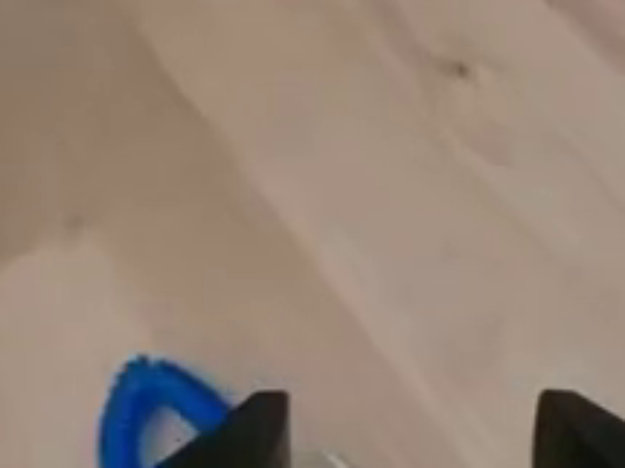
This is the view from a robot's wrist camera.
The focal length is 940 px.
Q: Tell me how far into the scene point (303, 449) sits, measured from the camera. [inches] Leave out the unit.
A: 9.0
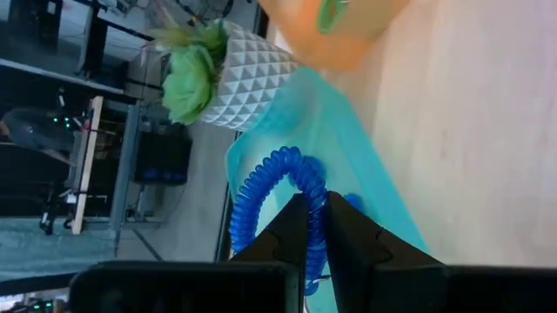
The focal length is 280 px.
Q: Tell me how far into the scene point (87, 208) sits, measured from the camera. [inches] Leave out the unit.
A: 83.5
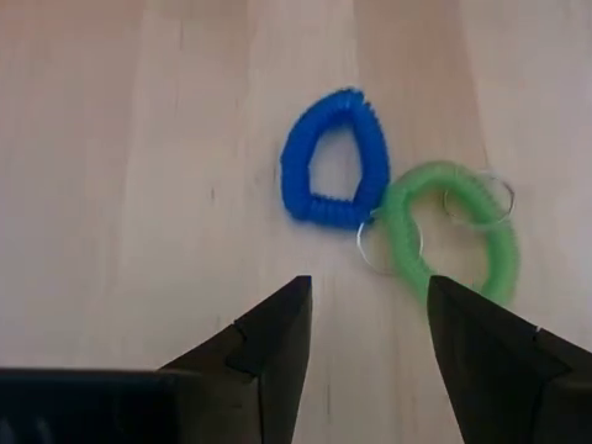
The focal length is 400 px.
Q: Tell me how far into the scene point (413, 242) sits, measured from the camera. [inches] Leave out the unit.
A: 5.3
